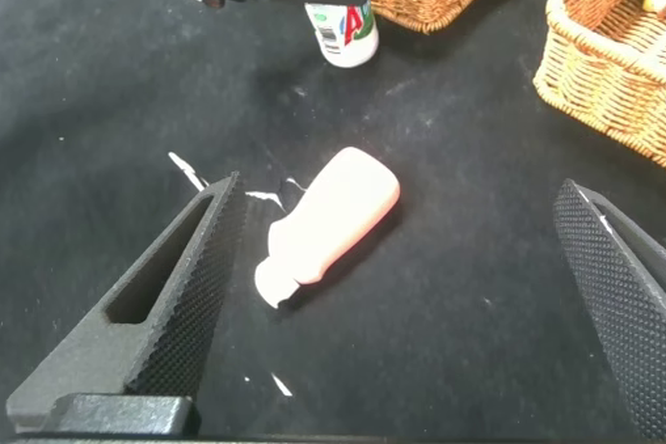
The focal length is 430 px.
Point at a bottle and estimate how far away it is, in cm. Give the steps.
Location: (352, 195)
Edge pixels: (257, 287), (382, 163)
Span in pixels = √((382 - 257)² + (287 - 163)²) = 176 px
Real span ≈ 11.6 cm
Distance from the camera = focal length · real span / span in pixels = 430 · 11.6 / 176 = 28.3 cm
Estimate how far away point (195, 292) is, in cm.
9.2
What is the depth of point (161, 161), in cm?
37.0
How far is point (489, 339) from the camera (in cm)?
25.0
